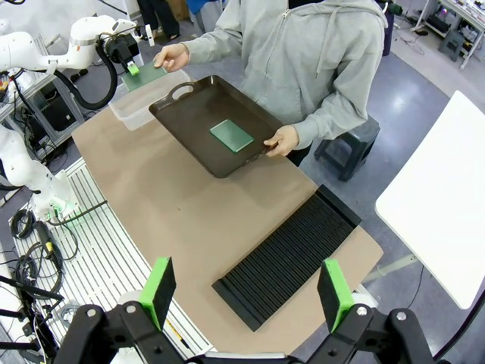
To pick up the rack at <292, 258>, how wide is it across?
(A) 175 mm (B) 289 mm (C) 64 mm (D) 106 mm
(A)

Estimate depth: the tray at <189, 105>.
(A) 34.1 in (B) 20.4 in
(A)

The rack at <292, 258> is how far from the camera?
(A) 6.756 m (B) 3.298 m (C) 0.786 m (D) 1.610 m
(C)

